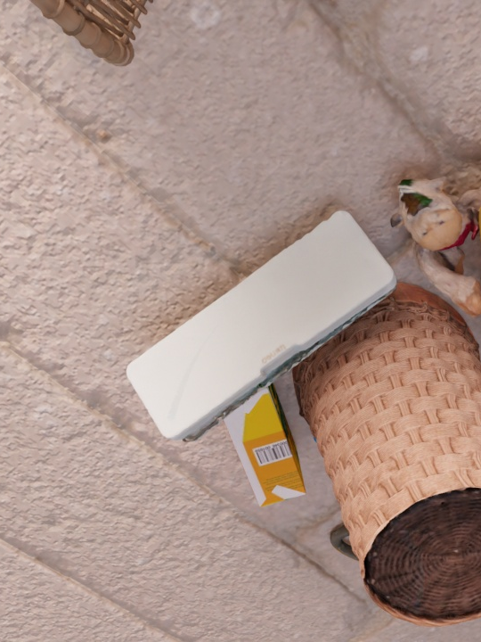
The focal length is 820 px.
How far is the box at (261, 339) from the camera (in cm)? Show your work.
Edges: (147, 411), (373, 244)
Actual size ≈ 20.0 cm
Apparent size = √((373 − 147)² + (411 − 244)²) = 281 px
Distance from the camera = focal length × actual size / apparent size = 820 × 20.0 / 281 = 58.4 cm
